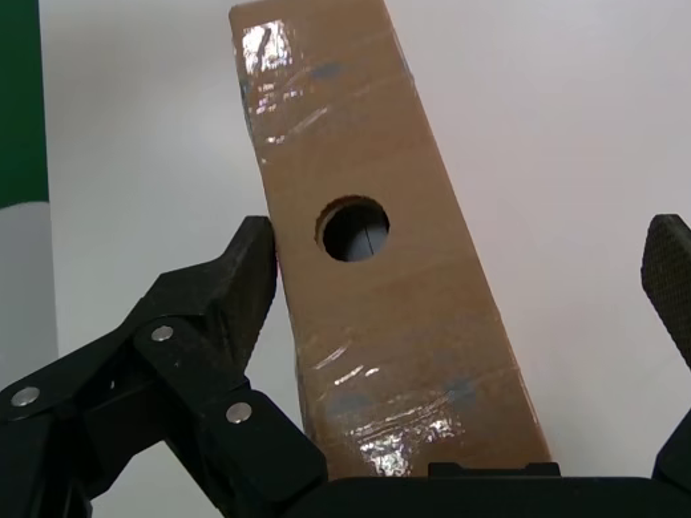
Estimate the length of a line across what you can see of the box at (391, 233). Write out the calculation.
Physical size ~ 4.9 cm
Opposite edges: (281, 273), (459, 209)
Size in the image = sqrt((459 - 281)**2 + (273 - 209)**2) = 189 px
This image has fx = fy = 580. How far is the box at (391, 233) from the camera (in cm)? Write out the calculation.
Depth = focal length * physical size / size in the image = 580 * 4.9 / 189 = 15.0 cm
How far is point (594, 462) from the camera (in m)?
0.34
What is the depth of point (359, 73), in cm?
17.7
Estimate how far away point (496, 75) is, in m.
0.47
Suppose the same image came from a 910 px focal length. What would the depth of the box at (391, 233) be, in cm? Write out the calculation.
Depth = focal length * physical size / size in the image = 910 * 4.9 / 189 = 23.6 cm
